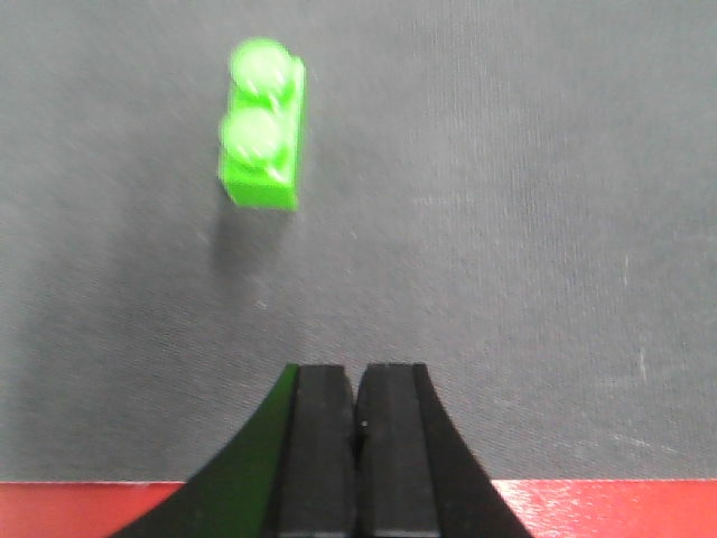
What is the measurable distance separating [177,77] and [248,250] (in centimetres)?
10.3

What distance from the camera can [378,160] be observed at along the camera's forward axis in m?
0.288

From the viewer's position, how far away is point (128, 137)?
289mm

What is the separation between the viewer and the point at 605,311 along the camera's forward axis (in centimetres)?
27.5

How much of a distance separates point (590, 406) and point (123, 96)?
11.10 inches

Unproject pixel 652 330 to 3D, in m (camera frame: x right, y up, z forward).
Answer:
(0.150, -0.042, 0.273)

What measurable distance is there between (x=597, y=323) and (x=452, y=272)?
0.244ft

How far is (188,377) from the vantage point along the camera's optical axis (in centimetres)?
26.1

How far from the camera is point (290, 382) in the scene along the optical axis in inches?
4.07

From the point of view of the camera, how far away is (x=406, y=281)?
0.275 m

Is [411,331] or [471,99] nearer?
[411,331]

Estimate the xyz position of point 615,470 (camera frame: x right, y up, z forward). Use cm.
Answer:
(12.4, -10.4, 25.7)

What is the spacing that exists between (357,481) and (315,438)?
0.012 meters

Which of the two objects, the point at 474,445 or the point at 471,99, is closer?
the point at 474,445

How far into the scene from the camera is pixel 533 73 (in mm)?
304

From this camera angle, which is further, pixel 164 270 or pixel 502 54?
pixel 502 54

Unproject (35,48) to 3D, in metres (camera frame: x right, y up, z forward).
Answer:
(-0.168, 0.106, 0.301)

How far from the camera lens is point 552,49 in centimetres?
30.9

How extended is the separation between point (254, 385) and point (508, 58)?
0.217 m

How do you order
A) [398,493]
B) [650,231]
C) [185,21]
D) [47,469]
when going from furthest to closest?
[185,21], [650,231], [47,469], [398,493]

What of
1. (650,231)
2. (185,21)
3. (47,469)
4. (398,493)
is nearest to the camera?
(398,493)

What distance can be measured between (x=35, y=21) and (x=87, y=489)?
9.63 inches

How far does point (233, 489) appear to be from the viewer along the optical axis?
0.074 metres
